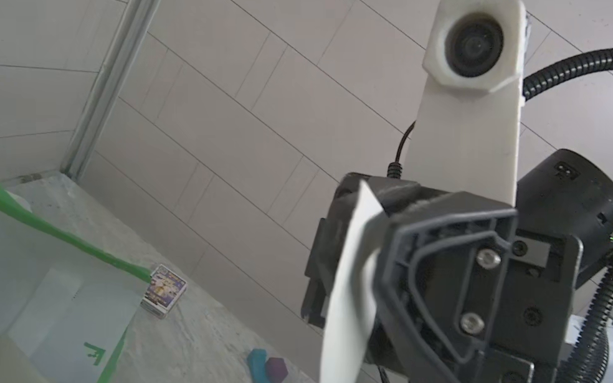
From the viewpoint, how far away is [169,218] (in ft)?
2.708

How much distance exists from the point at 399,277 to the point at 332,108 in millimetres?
599

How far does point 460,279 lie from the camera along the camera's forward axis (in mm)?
147

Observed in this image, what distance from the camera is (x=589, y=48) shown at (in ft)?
1.947

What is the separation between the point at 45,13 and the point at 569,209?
0.676m

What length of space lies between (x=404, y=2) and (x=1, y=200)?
1.886 ft

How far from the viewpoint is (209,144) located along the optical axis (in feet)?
2.537

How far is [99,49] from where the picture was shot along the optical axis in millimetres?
725

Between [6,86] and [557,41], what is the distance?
803mm

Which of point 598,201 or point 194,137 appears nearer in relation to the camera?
point 598,201

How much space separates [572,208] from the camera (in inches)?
9.05

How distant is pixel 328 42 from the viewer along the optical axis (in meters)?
0.684

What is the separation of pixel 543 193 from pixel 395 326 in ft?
0.530

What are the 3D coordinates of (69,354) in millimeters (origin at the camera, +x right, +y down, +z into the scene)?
(-202, 130, 362)

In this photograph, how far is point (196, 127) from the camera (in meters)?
0.772

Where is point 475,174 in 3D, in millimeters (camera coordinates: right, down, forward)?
(72, -6, 176)

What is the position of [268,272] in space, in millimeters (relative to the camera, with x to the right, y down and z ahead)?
(-72, 145, 796)

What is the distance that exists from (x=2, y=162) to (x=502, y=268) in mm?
783

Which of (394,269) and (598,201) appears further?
(598,201)

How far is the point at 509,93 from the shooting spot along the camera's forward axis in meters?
0.172

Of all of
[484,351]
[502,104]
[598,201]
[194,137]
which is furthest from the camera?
[194,137]

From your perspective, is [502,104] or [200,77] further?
[200,77]

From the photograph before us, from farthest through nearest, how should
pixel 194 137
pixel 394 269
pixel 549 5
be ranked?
pixel 194 137 → pixel 549 5 → pixel 394 269
